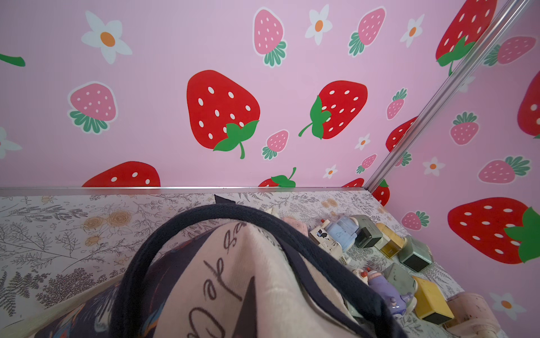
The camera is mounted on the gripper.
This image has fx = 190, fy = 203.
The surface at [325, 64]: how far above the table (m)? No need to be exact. Measured up from the table, the surface at [325, 64] is at 0.35 metres.
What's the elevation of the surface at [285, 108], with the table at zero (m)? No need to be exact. The surface at [285, 108] is 0.24 metres above the table.
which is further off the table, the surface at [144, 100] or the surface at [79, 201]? The one that's higher is the surface at [144, 100].
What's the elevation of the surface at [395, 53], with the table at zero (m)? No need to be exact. Measured up from the table, the surface at [395, 53] is at 0.42 metres.
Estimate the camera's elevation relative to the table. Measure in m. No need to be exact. The camera is 0.36 metres above the table.
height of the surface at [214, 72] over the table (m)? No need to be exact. Measured up from the table, the surface at [214, 72] is at 0.28 metres.
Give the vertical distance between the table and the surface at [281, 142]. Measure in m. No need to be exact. The surface at [281, 142] is 0.15 metres above the table.
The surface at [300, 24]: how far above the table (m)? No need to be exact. Relative to the table, the height of the surface at [300, 24] is 0.40 metres.
